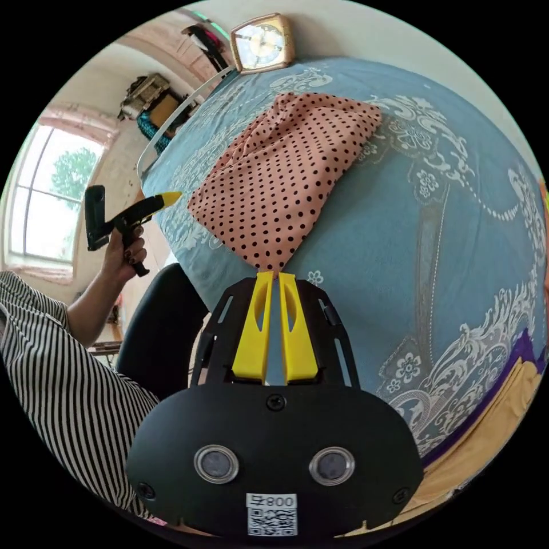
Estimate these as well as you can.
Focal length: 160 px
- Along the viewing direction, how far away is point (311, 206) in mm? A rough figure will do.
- 250 millimeters.
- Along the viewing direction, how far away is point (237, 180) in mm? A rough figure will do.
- 322 millimeters.
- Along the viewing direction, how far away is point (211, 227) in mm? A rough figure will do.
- 313 millimeters.
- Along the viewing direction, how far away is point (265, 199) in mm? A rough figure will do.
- 288 millimeters.
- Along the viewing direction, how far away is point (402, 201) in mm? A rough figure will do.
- 201 millimeters.
